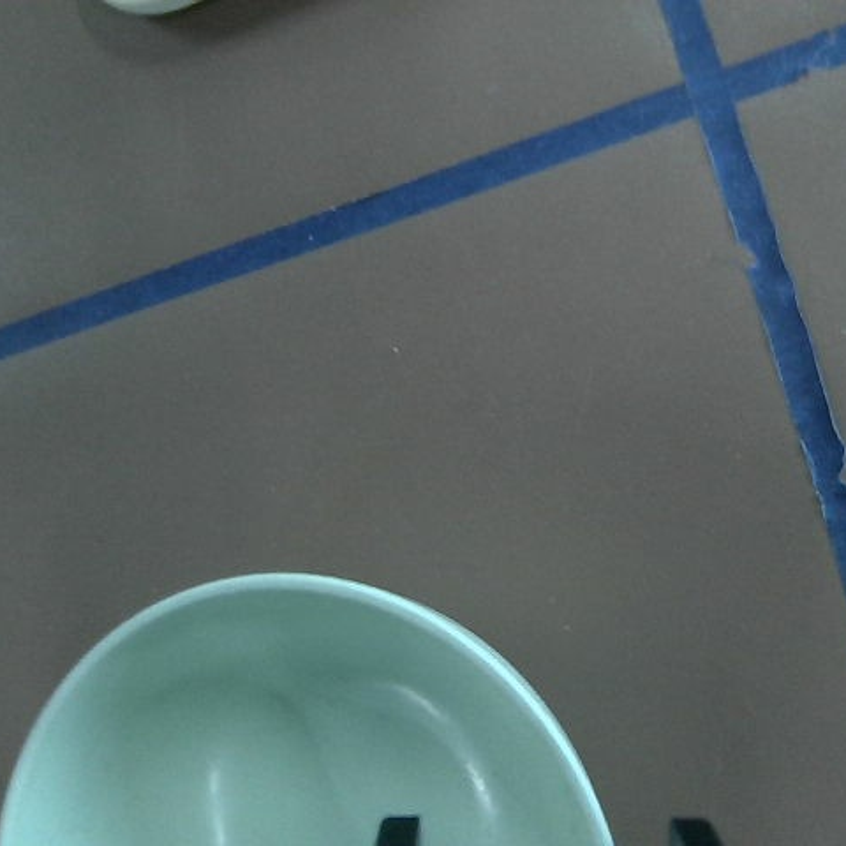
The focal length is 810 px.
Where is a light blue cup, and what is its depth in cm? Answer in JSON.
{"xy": [281, 709], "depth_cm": 20.9}
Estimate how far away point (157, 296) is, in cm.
24.2
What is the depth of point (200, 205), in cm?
24.1
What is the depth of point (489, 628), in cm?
21.3
